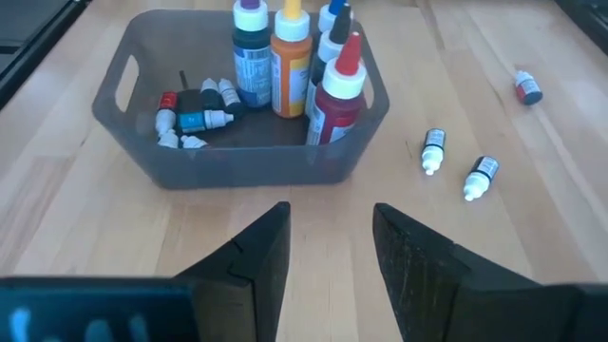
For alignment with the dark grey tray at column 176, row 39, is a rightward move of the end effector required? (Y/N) N
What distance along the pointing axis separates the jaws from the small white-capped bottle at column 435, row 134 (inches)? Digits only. 7.2
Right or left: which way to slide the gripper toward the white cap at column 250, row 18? left
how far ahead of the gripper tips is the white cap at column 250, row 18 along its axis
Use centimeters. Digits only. 16.4
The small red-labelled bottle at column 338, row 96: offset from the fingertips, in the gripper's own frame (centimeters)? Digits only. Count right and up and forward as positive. [1.3, 3.1, 11.1]
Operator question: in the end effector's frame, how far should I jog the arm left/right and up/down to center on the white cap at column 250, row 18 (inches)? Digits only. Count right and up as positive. [-2.0, 3.3]
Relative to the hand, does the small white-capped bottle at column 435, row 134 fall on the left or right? right
